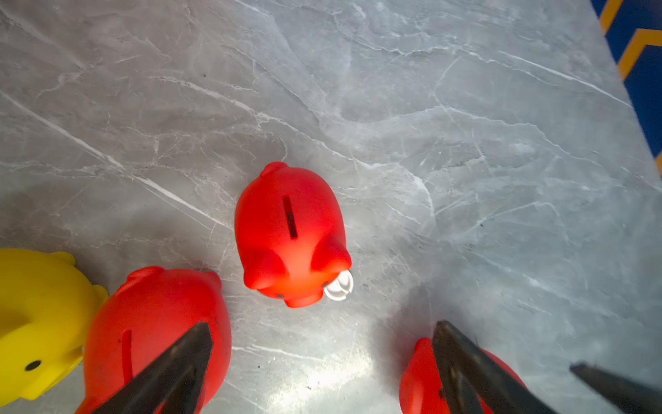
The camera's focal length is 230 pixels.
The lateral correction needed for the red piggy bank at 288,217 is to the left.
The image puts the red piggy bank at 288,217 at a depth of 0.178 m.
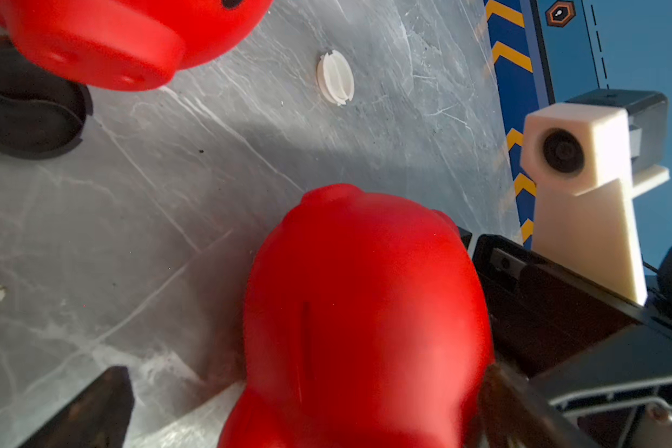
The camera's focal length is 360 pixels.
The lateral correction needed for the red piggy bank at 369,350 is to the right.
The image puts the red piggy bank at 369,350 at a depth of 0.112 m.
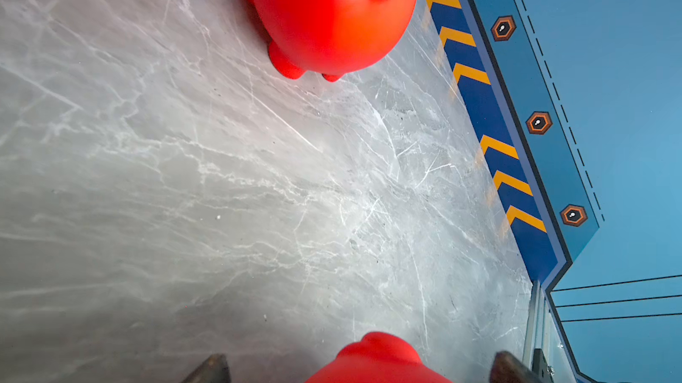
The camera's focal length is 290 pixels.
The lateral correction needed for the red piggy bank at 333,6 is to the left.
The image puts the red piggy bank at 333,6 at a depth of 0.152 m.
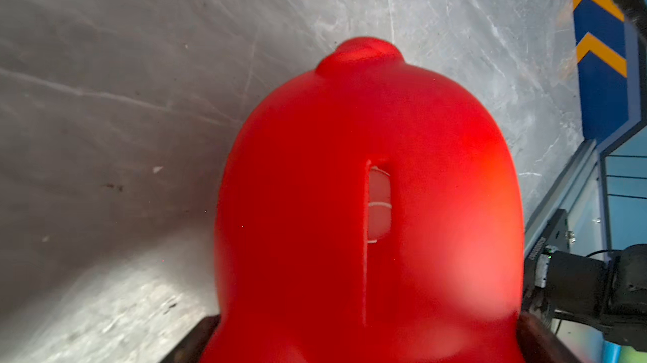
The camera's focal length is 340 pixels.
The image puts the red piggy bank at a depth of 0.073 m.
